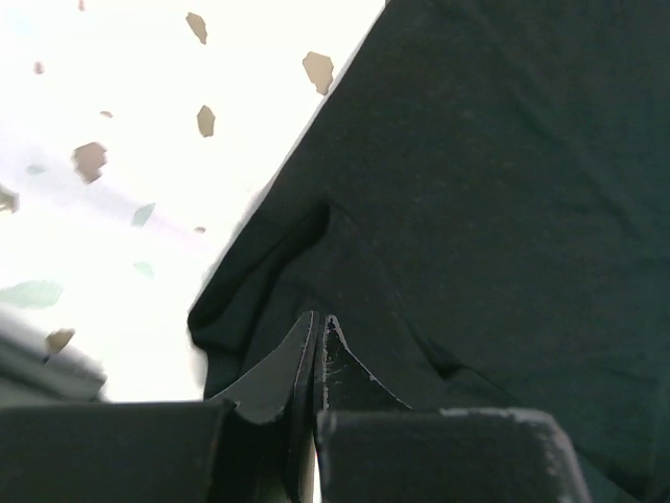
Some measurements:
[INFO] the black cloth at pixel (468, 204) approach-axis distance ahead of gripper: 103 mm
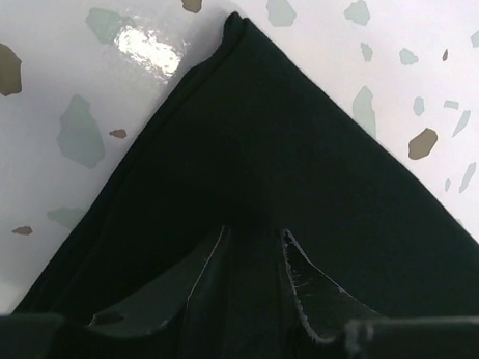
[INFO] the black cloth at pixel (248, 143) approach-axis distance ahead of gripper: 24 mm
